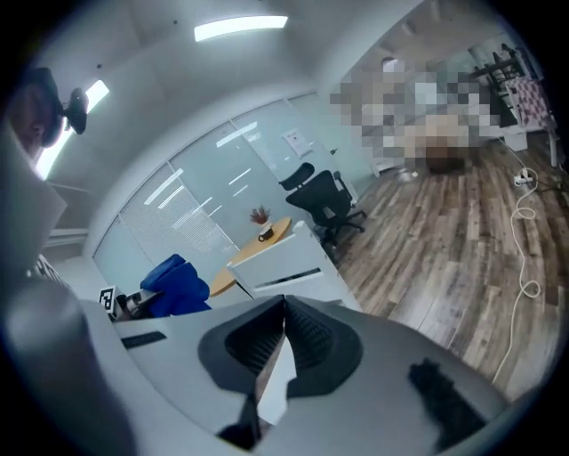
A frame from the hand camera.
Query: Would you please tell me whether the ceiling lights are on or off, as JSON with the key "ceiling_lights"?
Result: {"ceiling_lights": "on"}
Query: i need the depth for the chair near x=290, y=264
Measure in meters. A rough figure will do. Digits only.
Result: 0.3
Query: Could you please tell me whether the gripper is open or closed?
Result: The gripper appears to be closed, or very nearly so.
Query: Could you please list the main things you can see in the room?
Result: Office chair, potted plant, round-edged wooden table, blue item, white cable, ceiling lights, wooden floor
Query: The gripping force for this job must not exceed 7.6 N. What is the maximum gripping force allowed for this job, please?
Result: 7.6 N
